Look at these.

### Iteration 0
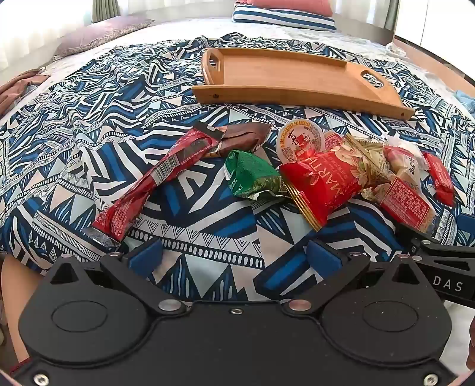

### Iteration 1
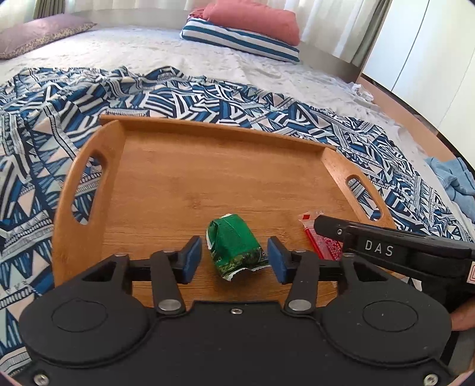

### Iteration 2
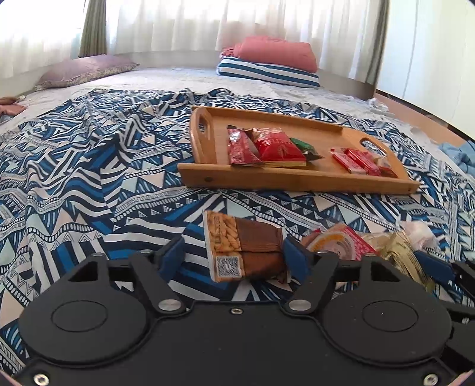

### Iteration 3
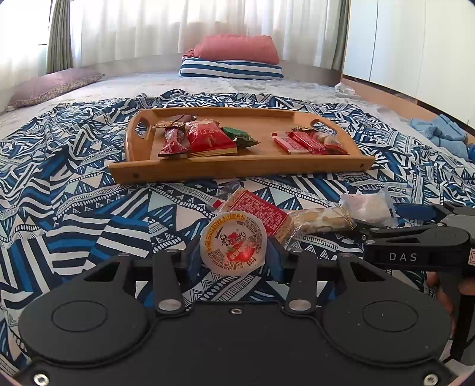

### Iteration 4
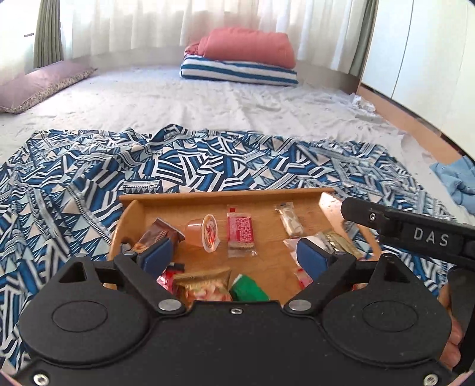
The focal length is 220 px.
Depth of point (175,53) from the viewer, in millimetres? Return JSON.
{"value_mm": 1231}
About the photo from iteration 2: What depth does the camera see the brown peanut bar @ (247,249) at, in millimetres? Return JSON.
{"value_mm": 136}
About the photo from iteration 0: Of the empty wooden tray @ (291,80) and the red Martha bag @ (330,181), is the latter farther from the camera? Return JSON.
{"value": false}
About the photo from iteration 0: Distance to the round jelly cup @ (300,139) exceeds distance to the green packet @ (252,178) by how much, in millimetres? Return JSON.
{"value_mm": 40}
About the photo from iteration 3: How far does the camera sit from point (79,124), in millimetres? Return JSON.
{"value_mm": 373}
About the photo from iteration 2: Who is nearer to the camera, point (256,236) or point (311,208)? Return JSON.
{"value": "point (256,236)"}
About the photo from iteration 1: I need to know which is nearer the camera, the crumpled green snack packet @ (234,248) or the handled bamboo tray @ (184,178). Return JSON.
{"value": "crumpled green snack packet"}
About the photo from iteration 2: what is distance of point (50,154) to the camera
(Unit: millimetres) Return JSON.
{"value_mm": 252}
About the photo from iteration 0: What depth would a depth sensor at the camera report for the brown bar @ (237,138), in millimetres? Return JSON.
{"value_mm": 202}
